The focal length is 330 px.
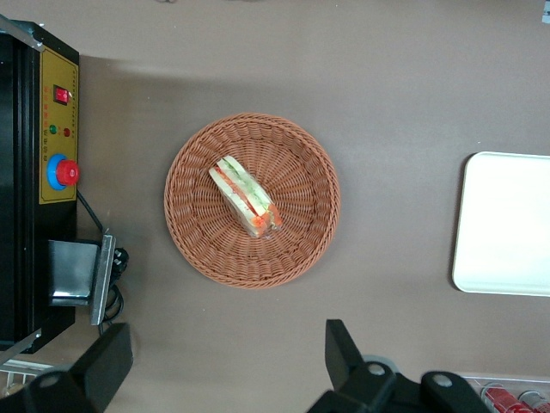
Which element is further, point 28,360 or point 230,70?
point 28,360

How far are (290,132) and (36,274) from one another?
0.447 m

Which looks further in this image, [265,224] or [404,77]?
[404,77]

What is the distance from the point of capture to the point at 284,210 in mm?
599

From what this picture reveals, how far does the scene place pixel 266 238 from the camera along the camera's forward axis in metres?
0.604

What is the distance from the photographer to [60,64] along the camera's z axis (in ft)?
1.685

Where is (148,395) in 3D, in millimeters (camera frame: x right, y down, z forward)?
(-250, 357, 641)

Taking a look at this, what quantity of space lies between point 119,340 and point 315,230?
469 millimetres

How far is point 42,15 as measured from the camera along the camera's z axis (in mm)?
572

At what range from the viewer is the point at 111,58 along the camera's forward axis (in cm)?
58.1

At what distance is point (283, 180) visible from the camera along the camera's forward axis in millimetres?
591

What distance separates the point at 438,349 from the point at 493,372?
0.399 ft

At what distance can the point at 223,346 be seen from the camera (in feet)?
2.082

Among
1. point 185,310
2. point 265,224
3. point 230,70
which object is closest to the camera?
point 265,224

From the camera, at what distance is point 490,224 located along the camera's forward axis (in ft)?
2.044

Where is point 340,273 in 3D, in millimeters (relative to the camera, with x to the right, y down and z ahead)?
(119, 117, 626)

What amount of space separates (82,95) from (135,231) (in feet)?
0.842

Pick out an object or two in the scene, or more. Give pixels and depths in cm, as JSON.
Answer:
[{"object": "tray", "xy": [503, 258], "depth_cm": 63.0}, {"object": "sandwich", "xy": [247, 198], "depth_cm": 49.9}, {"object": "desk", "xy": [387, 95], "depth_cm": 59.8}, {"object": "basket", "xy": [305, 249], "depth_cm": 58.3}]
